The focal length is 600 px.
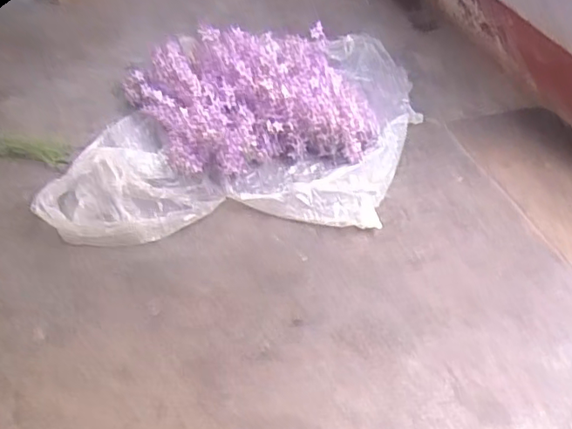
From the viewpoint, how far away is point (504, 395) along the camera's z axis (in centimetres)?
121.0

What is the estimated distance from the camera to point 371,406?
117.1 centimetres

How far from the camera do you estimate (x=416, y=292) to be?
4.522ft

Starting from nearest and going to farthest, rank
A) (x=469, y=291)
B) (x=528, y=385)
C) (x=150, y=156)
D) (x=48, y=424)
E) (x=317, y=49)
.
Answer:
(x=48, y=424) → (x=528, y=385) → (x=469, y=291) → (x=150, y=156) → (x=317, y=49)

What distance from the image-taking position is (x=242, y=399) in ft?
3.78

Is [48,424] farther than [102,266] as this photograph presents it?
No

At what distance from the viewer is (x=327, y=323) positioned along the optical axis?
1.28 metres

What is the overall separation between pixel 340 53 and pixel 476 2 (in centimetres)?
60.9

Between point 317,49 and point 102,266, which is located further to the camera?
point 317,49

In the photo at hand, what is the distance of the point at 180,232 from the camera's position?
4.641 feet

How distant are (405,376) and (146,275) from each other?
58.7 cm

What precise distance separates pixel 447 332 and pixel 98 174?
859 mm

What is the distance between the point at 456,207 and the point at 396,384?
1.885ft

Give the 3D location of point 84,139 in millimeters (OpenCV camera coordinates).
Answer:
(-547, -204, 1636)

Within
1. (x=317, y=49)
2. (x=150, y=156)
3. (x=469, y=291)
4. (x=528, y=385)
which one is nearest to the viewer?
(x=528, y=385)

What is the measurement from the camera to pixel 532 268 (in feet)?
4.75

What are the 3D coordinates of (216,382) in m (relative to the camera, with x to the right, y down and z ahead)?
(-0.135, 0.326, 1.172)

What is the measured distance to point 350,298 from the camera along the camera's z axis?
4.411 ft

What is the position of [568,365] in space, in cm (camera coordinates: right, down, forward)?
(60.0, 32.2, 128.5)

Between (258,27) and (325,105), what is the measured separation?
1.17 meters

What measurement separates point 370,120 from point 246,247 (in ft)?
1.88

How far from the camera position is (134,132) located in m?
1.56

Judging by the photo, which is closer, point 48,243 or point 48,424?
point 48,424
